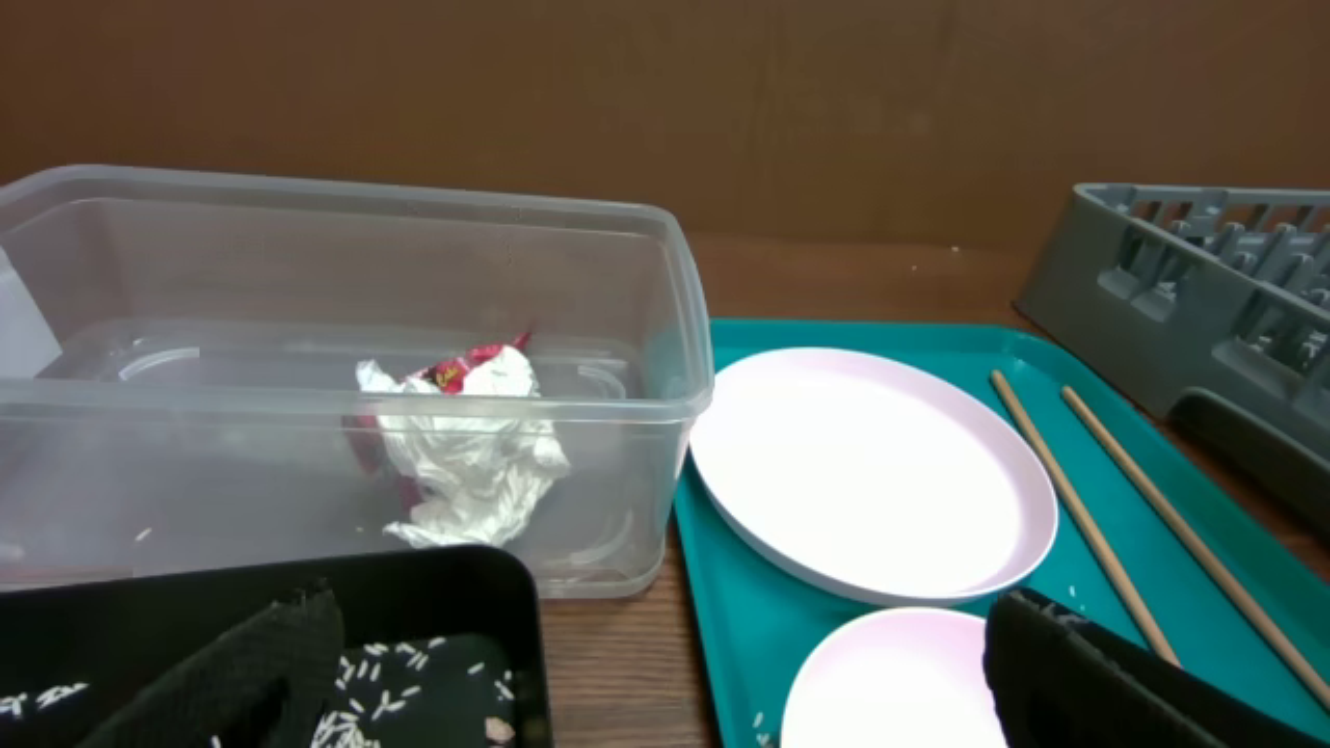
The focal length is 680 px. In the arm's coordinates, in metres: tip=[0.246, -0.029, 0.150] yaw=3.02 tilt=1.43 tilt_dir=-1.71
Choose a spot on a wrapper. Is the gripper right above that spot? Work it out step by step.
Wrapper: at (462, 433)
Where the gripper would land: below the picture
Error right in the picture ≈ -0.060 m
Error up in the picture ≈ 0.117 m
Picture right, in the arm's axes = (cos(yaw), sin(yaw)) = (cos(3.02), sin(3.02)) = (-0.993, 0.121)
Picture up, in the arm's axes = (-sin(yaw), cos(yaw)) = (-0.121, -0.993)
Move = error right × picture right + error up × picture up = -0.060 × (-0.993, 0.121) + 0.117 × (-0.121, -0.993) = (0.045, -0.123) m
Goal = tip + move = (0.246, -0.029) + (0.045, -0.123) = (0.291, -0.152) m
Length of the move = √(0.045² + (-0.123)²) = 0.131 m
Lined up (within 0.02 m)? 0.131 ≥ 0.02, so no
